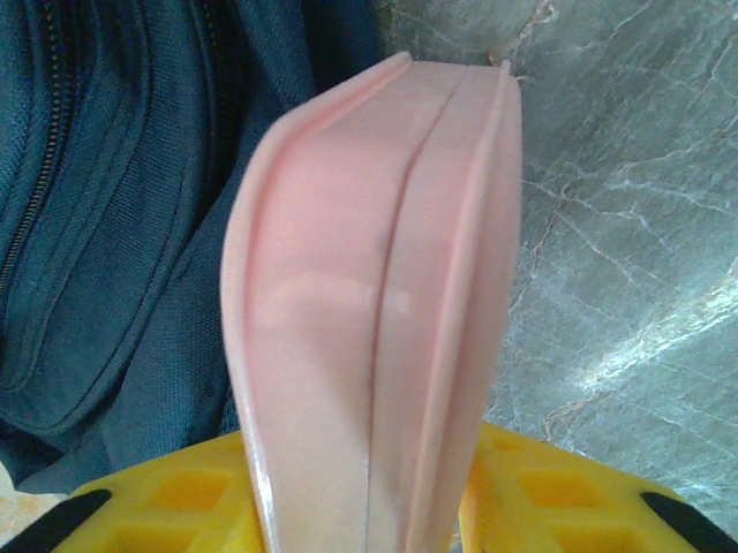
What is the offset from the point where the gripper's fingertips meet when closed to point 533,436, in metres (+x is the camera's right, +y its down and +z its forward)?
(0.055, 0.021, 0.061)

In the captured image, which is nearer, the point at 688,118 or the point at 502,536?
the point at 502,536

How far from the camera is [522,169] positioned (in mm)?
113

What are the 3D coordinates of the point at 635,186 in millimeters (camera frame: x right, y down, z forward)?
(61, -20, 103)

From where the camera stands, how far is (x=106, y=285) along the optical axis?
0.143 metres

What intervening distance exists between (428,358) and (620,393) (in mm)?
100

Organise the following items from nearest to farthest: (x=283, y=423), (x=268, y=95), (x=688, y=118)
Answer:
(x=283, y=423), (x=688, y=118), (x=268, y=95)

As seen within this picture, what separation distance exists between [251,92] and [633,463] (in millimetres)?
160

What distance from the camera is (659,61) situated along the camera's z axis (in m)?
0.090

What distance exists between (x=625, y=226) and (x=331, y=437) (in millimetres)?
89

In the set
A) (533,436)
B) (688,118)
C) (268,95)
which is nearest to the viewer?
(688,118)

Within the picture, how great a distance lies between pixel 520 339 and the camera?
0.138 meters

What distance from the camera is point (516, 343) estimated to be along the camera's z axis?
13.9 centimetres

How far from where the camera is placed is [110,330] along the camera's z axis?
147 millimetres

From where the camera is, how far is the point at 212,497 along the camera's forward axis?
0.227 feet

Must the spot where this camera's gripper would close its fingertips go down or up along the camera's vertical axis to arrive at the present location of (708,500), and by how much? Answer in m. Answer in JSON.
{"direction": "down", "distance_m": 0.034}

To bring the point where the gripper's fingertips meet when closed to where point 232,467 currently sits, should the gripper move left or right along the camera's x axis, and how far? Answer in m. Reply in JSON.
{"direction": "left", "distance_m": 0.023}

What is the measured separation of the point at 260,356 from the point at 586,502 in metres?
0.053

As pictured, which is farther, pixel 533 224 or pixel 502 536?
pixel 533 224

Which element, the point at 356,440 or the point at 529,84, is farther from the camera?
the point at 529,84

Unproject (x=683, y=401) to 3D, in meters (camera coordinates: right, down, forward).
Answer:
(0.085, 0.036, 0.123)

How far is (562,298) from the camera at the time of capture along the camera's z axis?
0.410 feet

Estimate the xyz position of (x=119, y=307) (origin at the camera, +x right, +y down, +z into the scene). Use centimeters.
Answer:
(-8.1, 1.1, 14.3)

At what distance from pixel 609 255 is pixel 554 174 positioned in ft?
0.082

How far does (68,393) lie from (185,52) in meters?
0.132

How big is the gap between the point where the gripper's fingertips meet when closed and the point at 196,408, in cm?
6.7

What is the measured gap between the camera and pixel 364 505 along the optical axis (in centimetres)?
6.2
